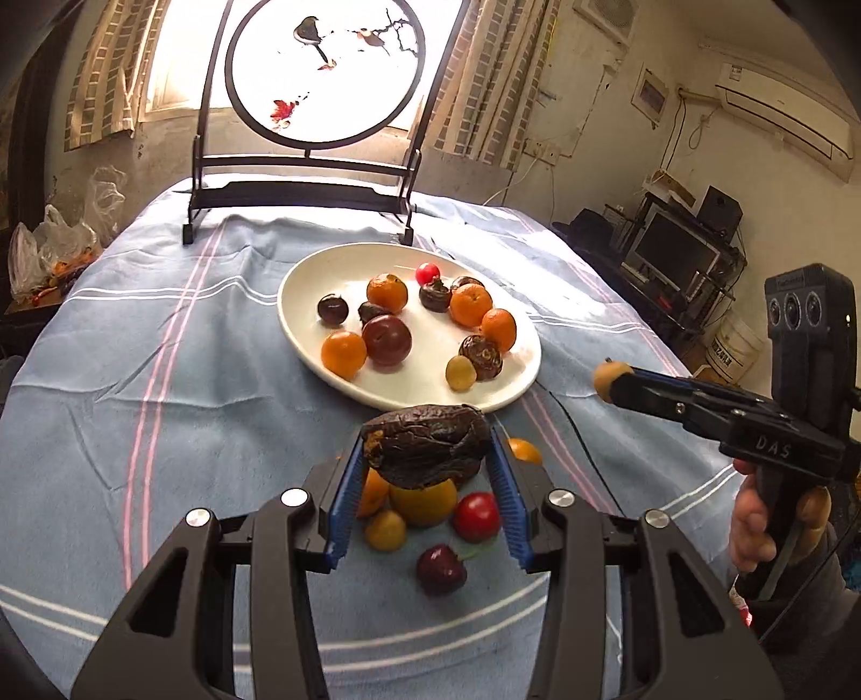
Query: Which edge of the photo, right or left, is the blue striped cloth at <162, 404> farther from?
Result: right
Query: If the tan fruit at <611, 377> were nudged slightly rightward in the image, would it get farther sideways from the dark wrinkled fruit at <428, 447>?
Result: yes
